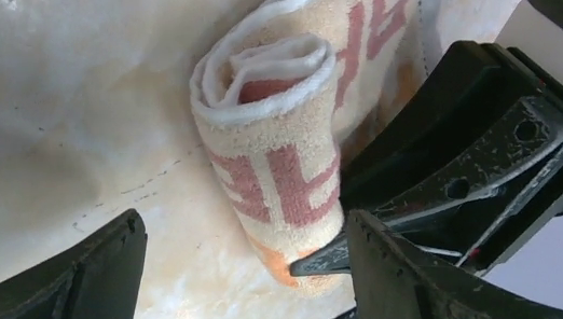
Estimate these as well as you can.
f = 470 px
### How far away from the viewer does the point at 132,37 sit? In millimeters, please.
around 136 millimeters

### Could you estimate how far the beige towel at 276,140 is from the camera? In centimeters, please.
around 14.7 centimeters

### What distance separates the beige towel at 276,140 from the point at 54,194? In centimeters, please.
around 7.0 centimeters

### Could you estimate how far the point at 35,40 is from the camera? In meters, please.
around 0.114 meters

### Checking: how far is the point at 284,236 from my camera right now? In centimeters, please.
around 18.5 centimeters

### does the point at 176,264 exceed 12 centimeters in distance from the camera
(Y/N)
Y

